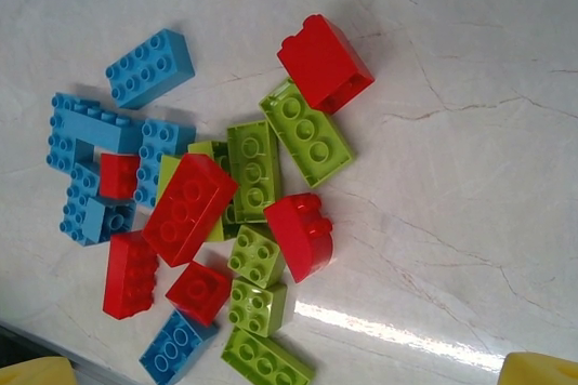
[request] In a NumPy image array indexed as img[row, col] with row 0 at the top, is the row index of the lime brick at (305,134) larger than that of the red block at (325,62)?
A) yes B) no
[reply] A
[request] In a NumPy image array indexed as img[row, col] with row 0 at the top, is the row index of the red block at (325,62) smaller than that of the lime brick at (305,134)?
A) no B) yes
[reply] B
